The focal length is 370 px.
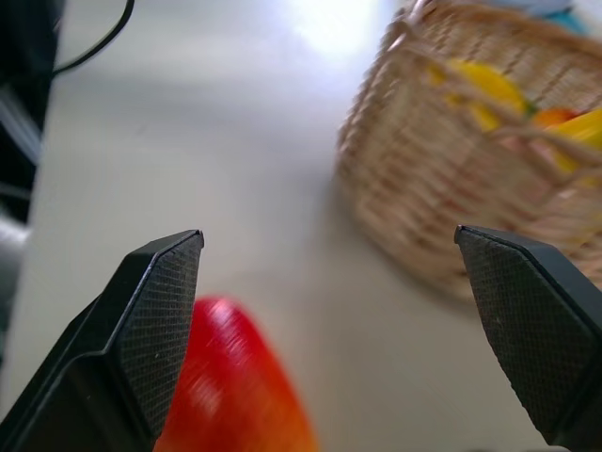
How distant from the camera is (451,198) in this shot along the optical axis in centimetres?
17.6

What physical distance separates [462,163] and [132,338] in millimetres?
152

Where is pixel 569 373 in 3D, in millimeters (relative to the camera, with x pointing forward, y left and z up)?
(61, -45, -25)

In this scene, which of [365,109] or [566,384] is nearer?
[566,384]

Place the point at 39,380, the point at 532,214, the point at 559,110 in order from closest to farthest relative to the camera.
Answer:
the point at 39,380, the point at 532,214, the point at 559,110

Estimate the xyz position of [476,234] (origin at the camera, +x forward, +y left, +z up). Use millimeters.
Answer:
(93, -45, -2)

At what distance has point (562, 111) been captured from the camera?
26.5 centimetres

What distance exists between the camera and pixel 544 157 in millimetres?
146

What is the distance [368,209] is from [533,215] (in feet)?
0.280

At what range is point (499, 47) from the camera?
27.1cm

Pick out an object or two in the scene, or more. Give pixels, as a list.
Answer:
- mango (229, 385)

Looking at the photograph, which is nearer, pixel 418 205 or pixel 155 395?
pixel 155 395

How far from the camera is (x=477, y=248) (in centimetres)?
9.2

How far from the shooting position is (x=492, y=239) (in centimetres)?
8.4

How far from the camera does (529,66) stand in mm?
274

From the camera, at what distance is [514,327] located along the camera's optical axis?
75mm

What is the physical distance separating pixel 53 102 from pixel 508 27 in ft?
1.077
